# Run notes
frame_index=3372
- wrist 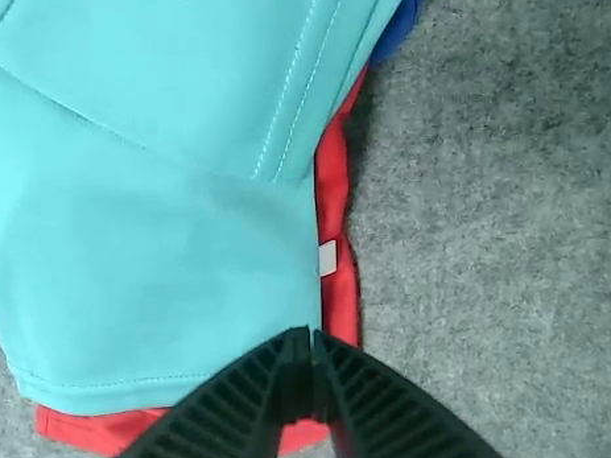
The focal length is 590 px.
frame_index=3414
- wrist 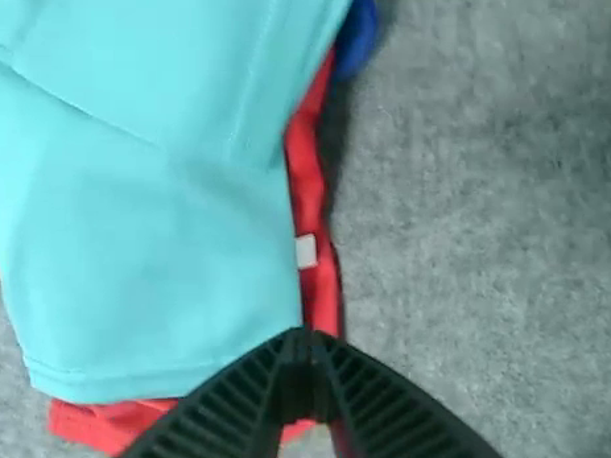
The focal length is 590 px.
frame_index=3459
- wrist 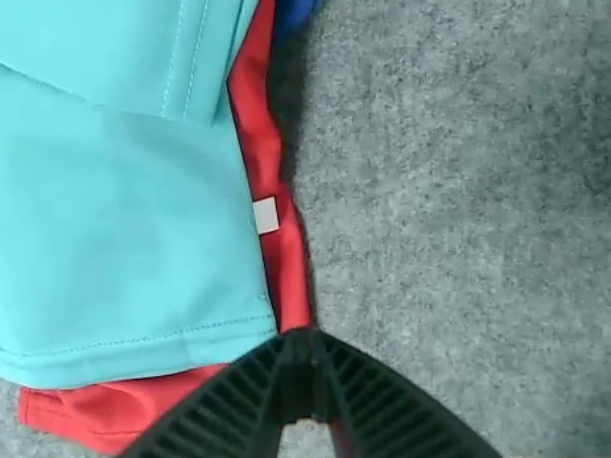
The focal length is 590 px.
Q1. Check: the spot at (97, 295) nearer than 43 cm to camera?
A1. Yes

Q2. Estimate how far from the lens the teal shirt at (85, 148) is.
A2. 20.9 cm

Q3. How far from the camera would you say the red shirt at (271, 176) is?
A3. 23.4 cm

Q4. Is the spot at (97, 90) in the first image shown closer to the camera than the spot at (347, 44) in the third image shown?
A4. Yes

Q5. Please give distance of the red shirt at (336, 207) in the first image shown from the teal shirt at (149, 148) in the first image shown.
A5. 7.3 cm

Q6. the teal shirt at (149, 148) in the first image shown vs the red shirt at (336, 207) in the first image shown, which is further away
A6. The red shirt

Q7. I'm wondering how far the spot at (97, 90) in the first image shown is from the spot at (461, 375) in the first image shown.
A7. 17.4 cm

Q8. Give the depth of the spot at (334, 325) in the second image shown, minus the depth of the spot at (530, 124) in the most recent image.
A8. 3.5 cm

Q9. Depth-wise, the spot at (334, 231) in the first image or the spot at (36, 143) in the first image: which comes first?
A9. The spot at (36, 143) in the first image

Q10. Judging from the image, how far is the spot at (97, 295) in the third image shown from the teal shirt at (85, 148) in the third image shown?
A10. 6.0 cm

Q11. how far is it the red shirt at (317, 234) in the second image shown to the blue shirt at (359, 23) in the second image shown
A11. 8.6 cm

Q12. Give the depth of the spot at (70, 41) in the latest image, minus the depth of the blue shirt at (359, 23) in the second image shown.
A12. -3.2 cm

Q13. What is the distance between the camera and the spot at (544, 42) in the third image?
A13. 21.9 cm

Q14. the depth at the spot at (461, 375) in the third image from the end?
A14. 24.4 cm

